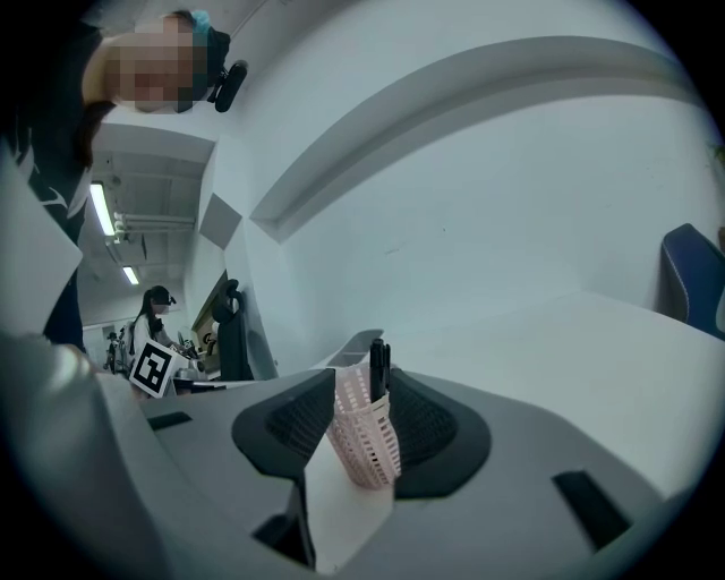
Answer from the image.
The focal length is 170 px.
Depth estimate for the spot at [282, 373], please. approx. 709 mm
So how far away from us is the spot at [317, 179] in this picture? approx. 703 mm
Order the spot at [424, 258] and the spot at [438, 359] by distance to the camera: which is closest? the spot at [438, 359]
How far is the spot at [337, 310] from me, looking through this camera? approx. 726 mm
